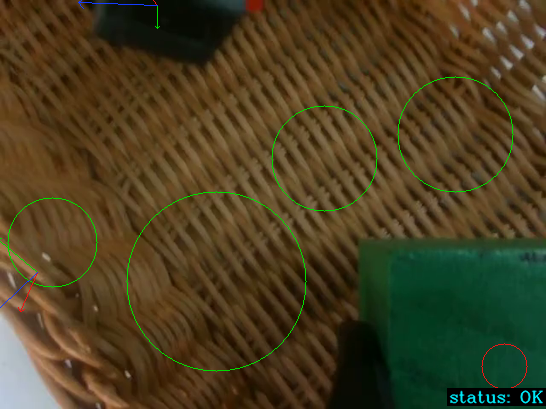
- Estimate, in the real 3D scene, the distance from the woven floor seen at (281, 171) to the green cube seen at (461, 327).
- ~4.2 in
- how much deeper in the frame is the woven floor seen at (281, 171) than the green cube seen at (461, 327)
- ~3.7 in
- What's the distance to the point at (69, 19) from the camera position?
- ~7.9 in
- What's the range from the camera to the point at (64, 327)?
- ~4.8 in
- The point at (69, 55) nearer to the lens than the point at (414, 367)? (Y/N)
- N
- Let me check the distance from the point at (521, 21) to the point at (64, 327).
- ~6.7 in
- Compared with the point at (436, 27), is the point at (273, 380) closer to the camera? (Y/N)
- Y
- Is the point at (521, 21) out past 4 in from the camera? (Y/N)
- Y
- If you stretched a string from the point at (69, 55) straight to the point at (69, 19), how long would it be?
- ~0.6 in
